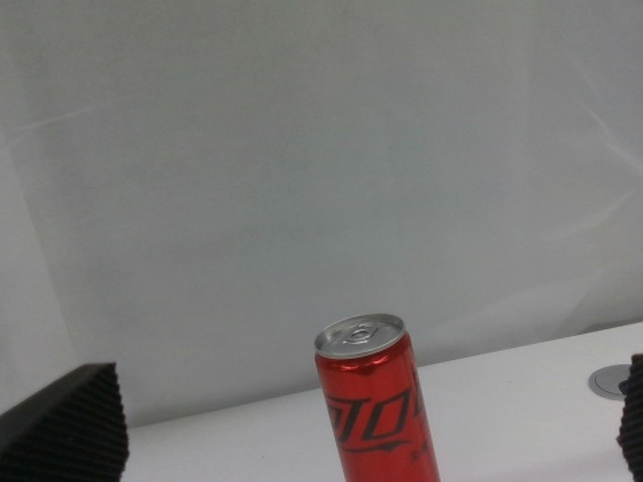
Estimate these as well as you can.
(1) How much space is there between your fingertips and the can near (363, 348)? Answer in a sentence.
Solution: The straight-line distance between the gripper tips and the can is 0.186 metres.
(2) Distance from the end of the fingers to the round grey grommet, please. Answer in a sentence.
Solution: The straight-line distance between the gripper tips and the round grey grommet is 0.448 metres.
